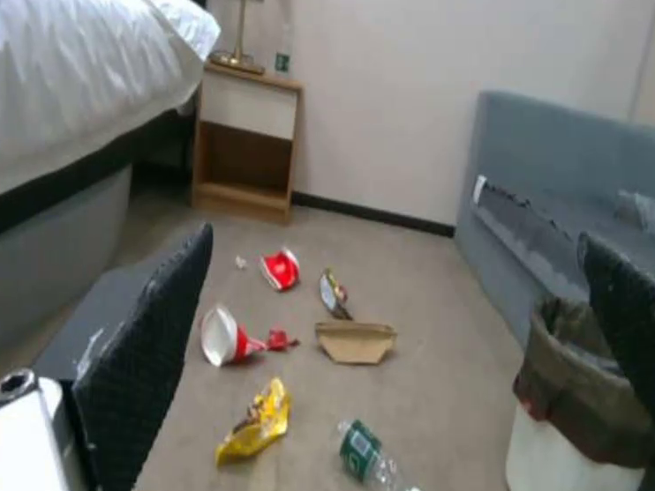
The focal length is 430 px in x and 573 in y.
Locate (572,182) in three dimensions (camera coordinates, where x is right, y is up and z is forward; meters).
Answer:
(1.078, 0.210, 1.847)

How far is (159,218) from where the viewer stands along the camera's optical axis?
1.51 m

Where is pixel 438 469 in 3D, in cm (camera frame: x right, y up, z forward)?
(20.7, -31.2, 80.0)

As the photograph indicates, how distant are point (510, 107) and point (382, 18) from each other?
624mm

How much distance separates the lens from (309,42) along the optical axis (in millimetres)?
1863

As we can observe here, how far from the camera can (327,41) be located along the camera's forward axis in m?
1.86

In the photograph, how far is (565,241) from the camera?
1.09m

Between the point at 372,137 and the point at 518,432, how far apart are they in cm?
136.2

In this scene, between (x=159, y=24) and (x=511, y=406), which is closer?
(x=511, y=406)

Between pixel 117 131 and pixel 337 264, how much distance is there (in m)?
0.76

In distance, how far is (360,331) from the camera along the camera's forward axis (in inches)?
42.27

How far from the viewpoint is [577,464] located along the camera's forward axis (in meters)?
0.66

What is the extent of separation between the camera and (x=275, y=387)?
825 millimetres

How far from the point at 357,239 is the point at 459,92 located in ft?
2.31

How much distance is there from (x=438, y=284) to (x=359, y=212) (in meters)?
0.59

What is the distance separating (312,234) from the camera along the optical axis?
5.609 feet

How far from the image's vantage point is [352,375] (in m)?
1.00

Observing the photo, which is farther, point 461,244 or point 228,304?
point 461,244

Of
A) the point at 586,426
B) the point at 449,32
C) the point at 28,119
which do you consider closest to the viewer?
the point at 586,426

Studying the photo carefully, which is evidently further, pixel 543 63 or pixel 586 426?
pixel 543 63

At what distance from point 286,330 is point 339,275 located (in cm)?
39.1

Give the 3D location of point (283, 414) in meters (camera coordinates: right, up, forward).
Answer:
(-0.080, -0.237, 0.813)

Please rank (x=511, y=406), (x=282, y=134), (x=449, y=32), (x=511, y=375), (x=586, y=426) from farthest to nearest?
(x=449, y=32), (x=282, y=134), (x=511, y=375), (x=511, y=406), (x=586, y=426)
